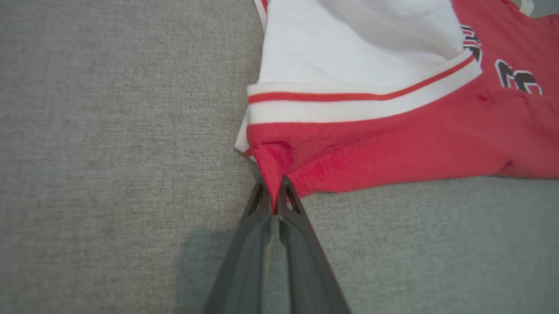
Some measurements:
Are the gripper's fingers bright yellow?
No, the gripper's fingers are dark grey or black.
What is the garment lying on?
a grey fabric-like surface
How far off is the surface at column 494, row 108 from whoever took this picture?
~14.6 centimeters
Estimate how far from the lens the red cloth at column 393, row 131 is.
~11.9 centimeters
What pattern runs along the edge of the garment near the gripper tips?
red and white stripes
How far would I have to move to get from the red cloth at column 393, row 131 to the surface at column 65, row 215 in a straight line?
~15.5 centimeters
